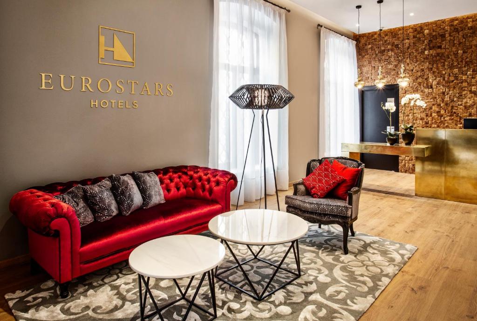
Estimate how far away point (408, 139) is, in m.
5.773
